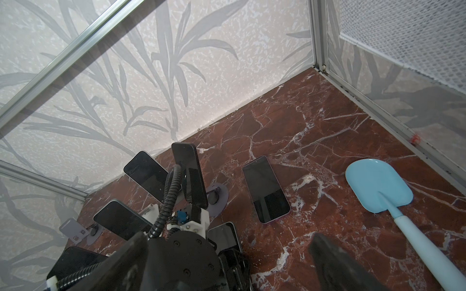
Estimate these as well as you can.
Judging by the camera view, is the blue plastic spade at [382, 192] within 48 centimetres of the gripper's fingertips, straight-line? Yes or no?
=> Yes.
Is the end effector offset to the right relative to the phone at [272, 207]? Yes or no?
=> No.
